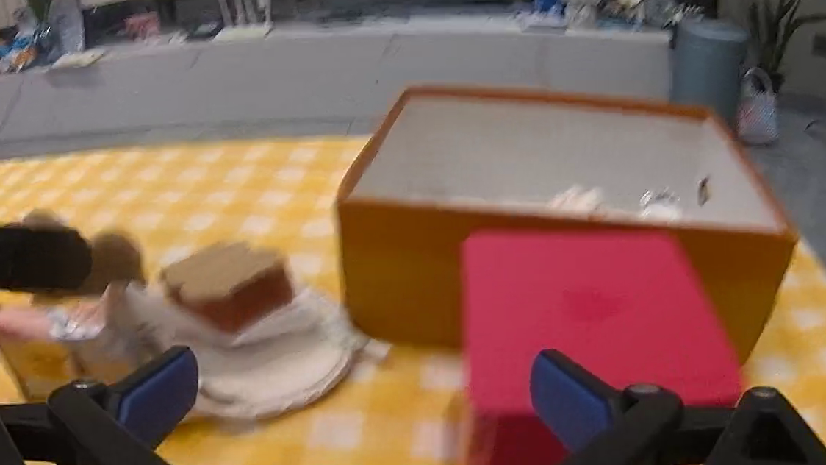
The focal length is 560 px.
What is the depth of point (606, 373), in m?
0.20
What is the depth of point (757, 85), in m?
1.52
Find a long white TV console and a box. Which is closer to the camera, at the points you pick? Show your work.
Long white TV console: at (307, 71), depth ≈ 181.1 cm
Box: at (458, 163), depth ≈ 51.7 cm
Depths: 51.7 < 181.1
Answer: box
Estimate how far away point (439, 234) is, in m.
0.33
